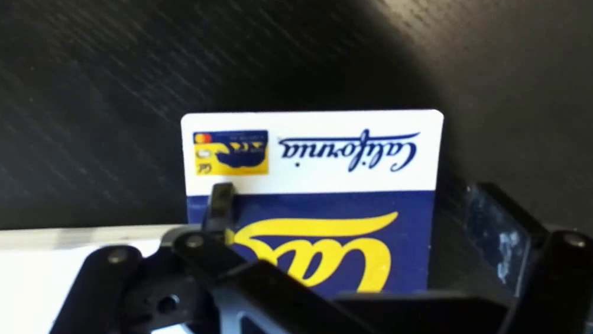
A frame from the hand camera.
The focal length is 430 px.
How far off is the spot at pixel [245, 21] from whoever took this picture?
149 millimeters
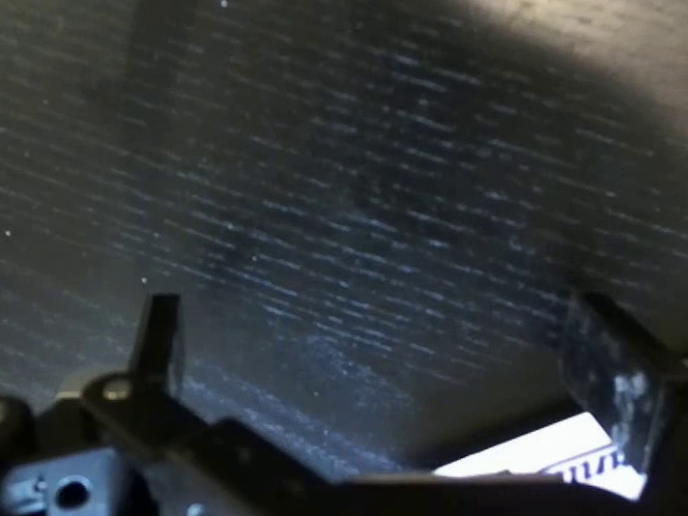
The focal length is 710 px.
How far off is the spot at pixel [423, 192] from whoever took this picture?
168 millimeters
